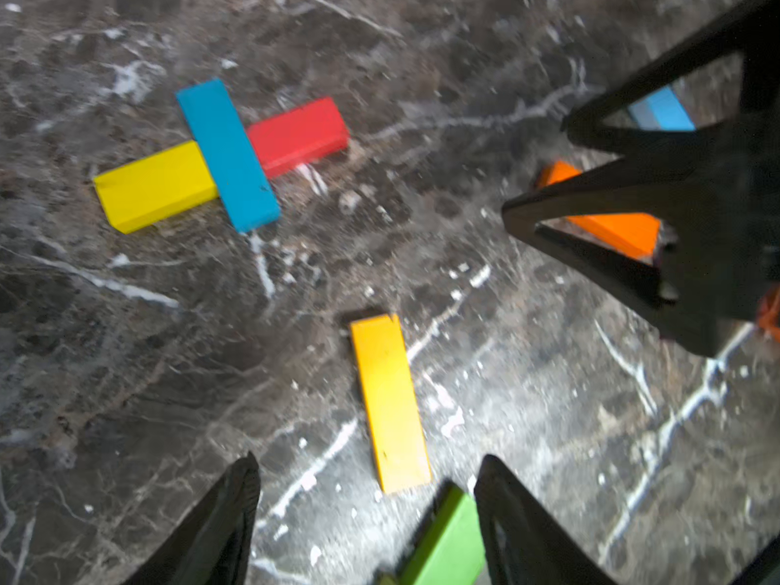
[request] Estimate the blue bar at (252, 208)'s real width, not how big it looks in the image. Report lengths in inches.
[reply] 1.1 in
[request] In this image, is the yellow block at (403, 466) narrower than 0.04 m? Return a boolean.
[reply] true
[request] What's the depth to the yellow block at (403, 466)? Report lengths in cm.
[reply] 18.7 cm
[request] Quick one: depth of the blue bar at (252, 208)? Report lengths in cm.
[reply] 20.0 cm
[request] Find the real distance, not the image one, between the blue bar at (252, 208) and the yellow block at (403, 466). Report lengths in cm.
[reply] 16.6 cm
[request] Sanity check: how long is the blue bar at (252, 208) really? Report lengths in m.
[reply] 0.092 m
